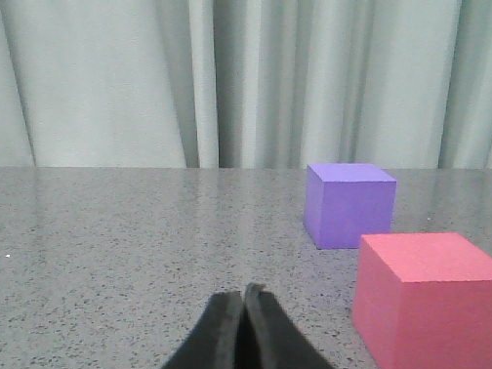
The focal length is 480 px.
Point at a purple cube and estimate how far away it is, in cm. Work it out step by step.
Pixel: (349, 197)
Edges: (306, 205), (393, 207)
Span in the image = sqrt((393 - 306)^2 + (207 - 205)^2) = 87 px
True span: about 7.6 cm
Depth = focal length * true span / span in the image = 480 * 7.6 / 87 = 41.9 cm
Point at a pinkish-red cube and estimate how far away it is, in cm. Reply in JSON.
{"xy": [433, 305], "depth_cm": 23.3}
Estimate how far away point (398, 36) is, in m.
0.621
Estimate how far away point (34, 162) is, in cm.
64.4
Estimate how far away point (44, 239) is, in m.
0.412
